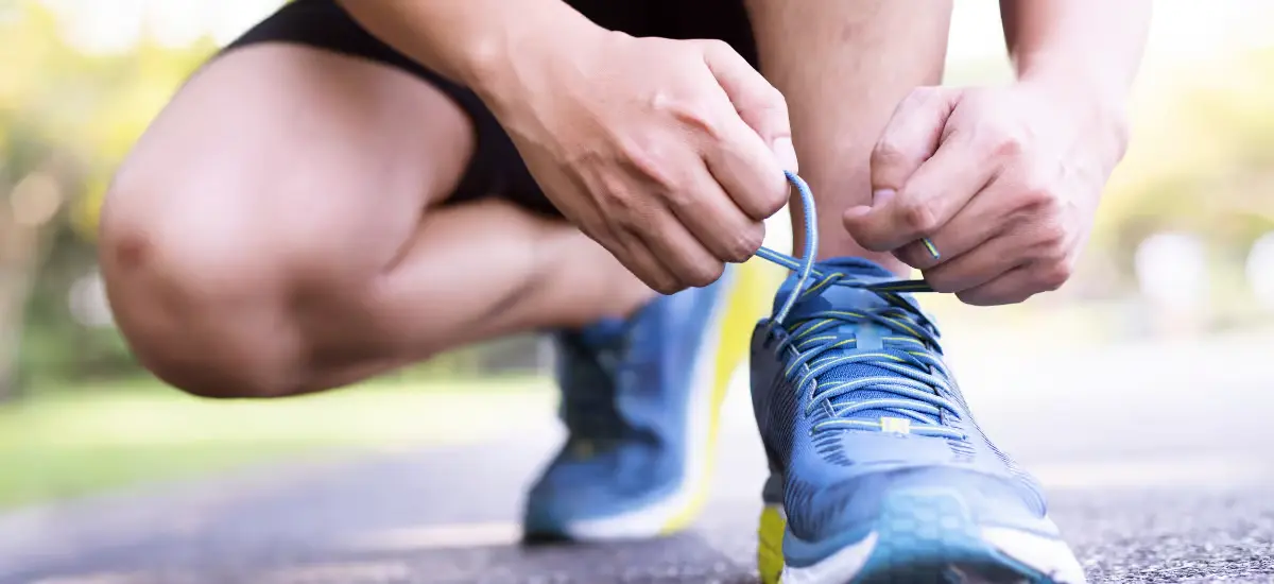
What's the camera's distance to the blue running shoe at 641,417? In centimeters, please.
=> 101.4 cm
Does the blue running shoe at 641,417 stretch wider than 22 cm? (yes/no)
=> No
